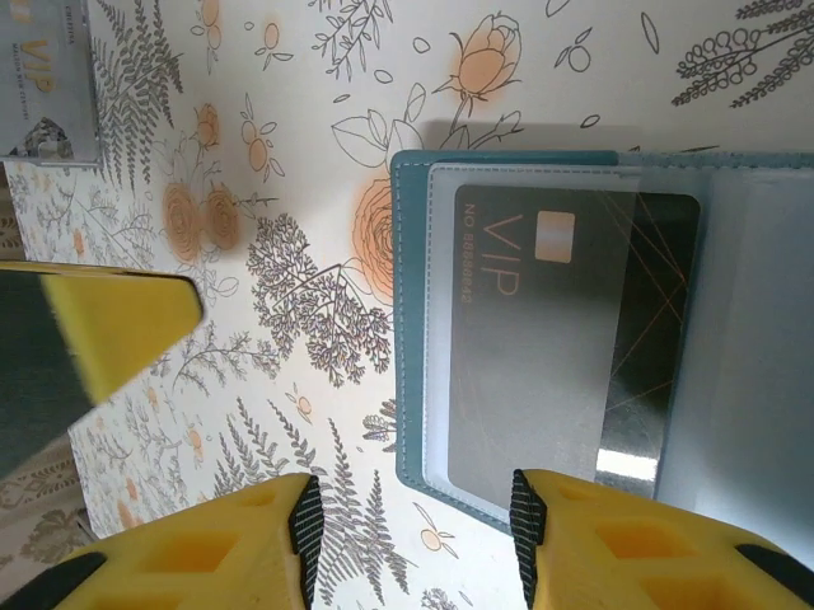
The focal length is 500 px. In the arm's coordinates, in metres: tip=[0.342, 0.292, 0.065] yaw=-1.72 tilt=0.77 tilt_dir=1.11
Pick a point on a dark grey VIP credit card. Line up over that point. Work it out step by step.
Dark grey VIP credit card: pixel (560, 343)
Spot straight below the gripper: (529, 419)
Offset right in the image ≈ 0.007 m
Offset up in the image ≈ 0.021 m
Image right, in the arm's axes = (cos(yaw), sin(yaw)) = (cos(-1.72), sin(-1.72)) = (-0.149, -0.989)
Image up, in the arm's axes = (-sin(yaw), cos(yaw)) = (0.989, -0.149)
Move = offset right × image right + offset up × image up = 0.007 × (-0.149, -0.989) + 0.021 × (0.989, -0.149) = (0.020, -0.010) m
Goal = tip + move = (0.342, 0.292) + (0.020, -0.010) = (0.362, 0.282) m
Length of the move = √(0.020² + (-0.010)²) = 0.022 m
Lined up before the move (within 0.02 m)? 0.022 ≥ 0.02, so no
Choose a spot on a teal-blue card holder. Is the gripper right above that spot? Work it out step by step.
Teal-blue card holder: pixel (410, 318)
Spot straight below the gripper: (529, 419)
Offset right in the image ≈ -0.038 m
Offset up in the image ≈ 0.021 m
Image right, in the arm's axes = (cos(yaw), sin(yaw)) = (cos(-1.72), sin(-1.72)) = (-0.149, -0.989)
Image up, in the arm's axes = (-sin(yaw), cos(yaw)) = (0.989, -0.149)
Move = offset right × image right + offset up × image up = -0.038 × (-0.149, -0.989) + 0.021 × (0.989, -0.149) = (0.026, 0.034) m
Goal = tip + move = (0.342, 0.292) + (0.026, 0.034) = (0.368, 0.326) m
Length of the move = √(0.026² + 0.034²) = 0.043 m
Lined up (within 0.02 m)? 0.043 ≥ 0.02, so no
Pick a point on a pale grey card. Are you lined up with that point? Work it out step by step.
Pale grey card: pixel (45, 76)
Spot straight below the gripper: (529, 419)
Offset right in the image ≈ -0.294 m
Offset up in the image ≈ 0.123 m
Image right, in the arm's axes = (cos(yaw), sin(yaw)) = (cos(-1.72), sin(-1.72)) = (-0.149, -0.989)
Image up, in the arm's axes = (-sin(yaw), cos(yaw)) = (0.989, -0.149)
Move = offset right × image right + offset up × image up = -0.294 × (-0.149, -0.989) + 0.123 × (0.989, -0.149) = (0.165, 0.272) m
Goal = tip + move = (0.342, 0.292) + (0.165, 0.272) = (0.507, 0.564) m
Length of the move = √(0.165² + 0.272²) = 0.318 m
Lined up (within 0.02 m)? 0.318 ≥ 0.02, so no
